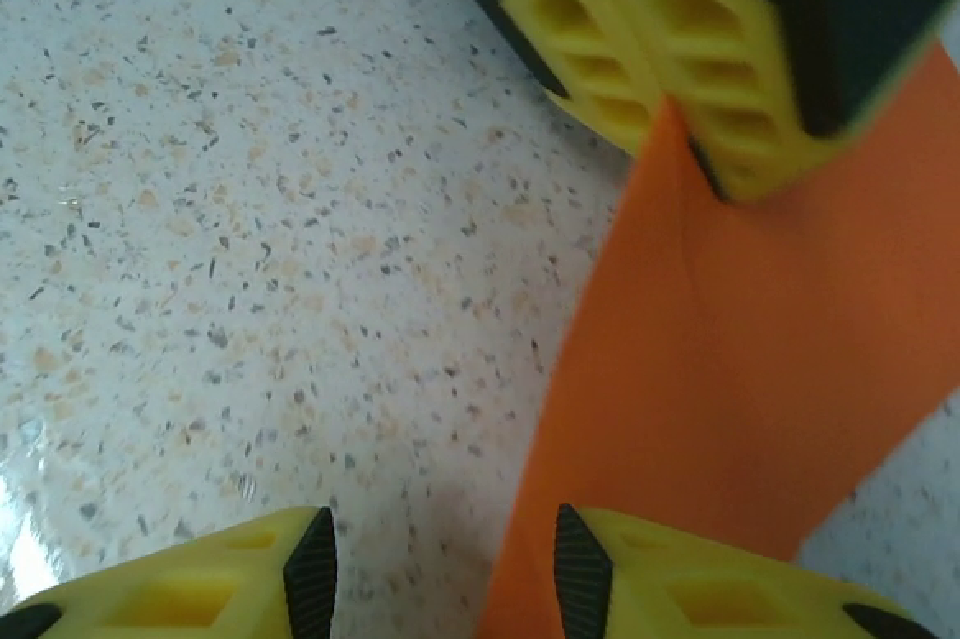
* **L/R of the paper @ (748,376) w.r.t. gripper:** right
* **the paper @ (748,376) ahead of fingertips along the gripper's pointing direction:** 5 cm
